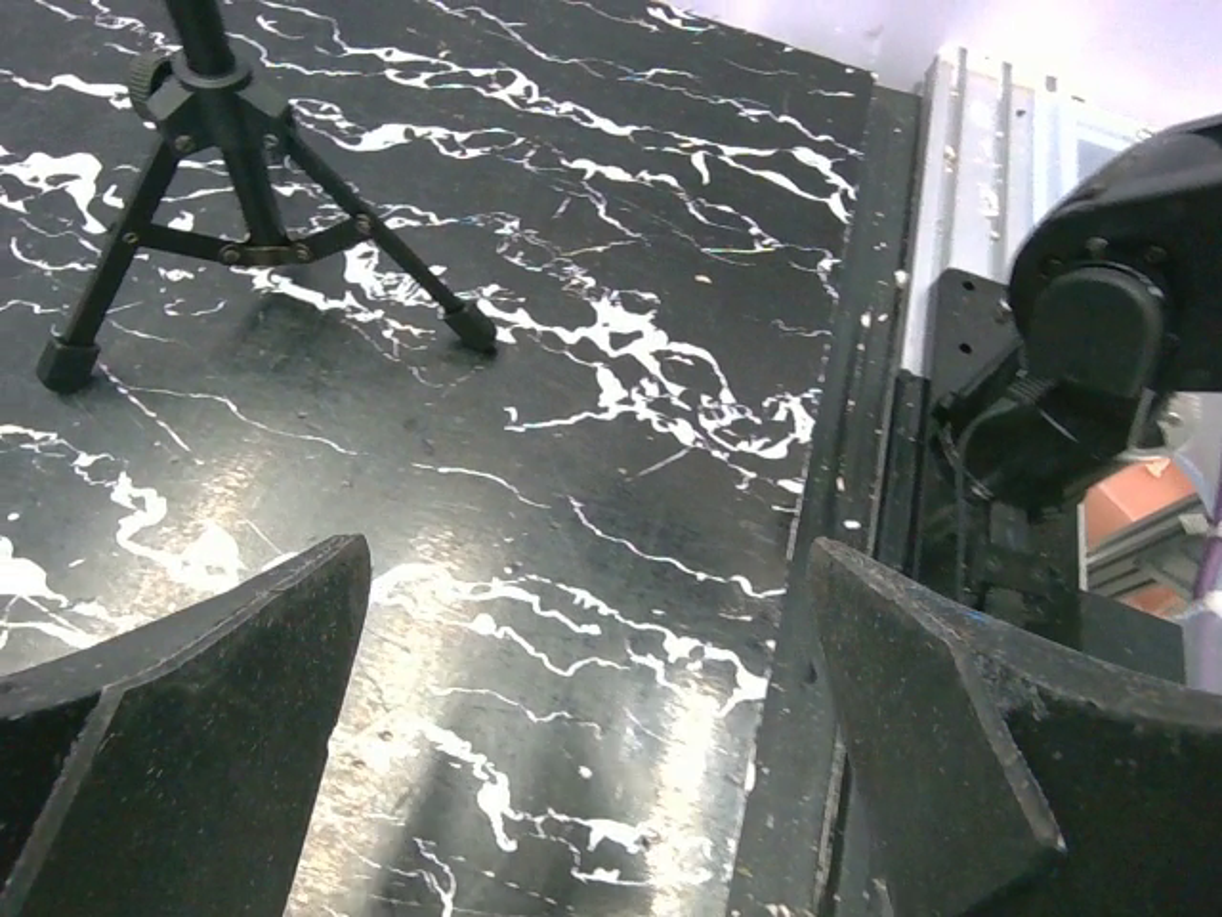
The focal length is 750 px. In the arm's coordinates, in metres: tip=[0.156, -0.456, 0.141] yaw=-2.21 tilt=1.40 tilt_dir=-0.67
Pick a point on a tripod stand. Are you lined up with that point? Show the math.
Tripod stand: at (205, 100)
Where the gripper would land if lowered vertically: (537, 695)
Error right in the image ≈ -0.118 m
Error up in the image ≈ 0.154 m
Image right, in the arm's axes = (cos(yaw), sin(yaw)) = (cos(-2.21), sin(-2.21)) = (-0.597, -0.803)
Image up, in the arm's axes = (-sin(yaw), cos(yaw)) = (0.803, -0.597)
Move = error right × image right + error up × image up = -0.118 × (-0.597, -0.803) + 0.154 × (0.803, -0.597) = (0.194, 0.003) m
New position = tip + move = (0.156, -0.456) + (0.194, 0.003) = (0.350, -0.453) m
Length of the move = √(0.194² + 0.003²) = 0.194 m
Lined up (within 0.02 m)? 0.194 ≥ 0.02, so no
